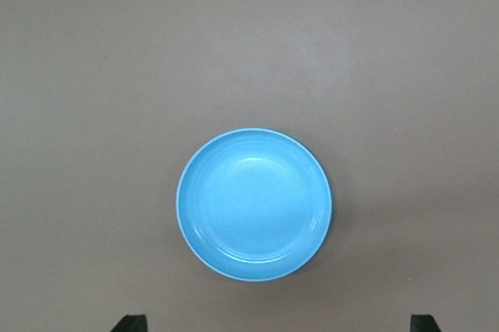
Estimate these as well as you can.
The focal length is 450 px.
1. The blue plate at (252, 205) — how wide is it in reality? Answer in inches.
7.7
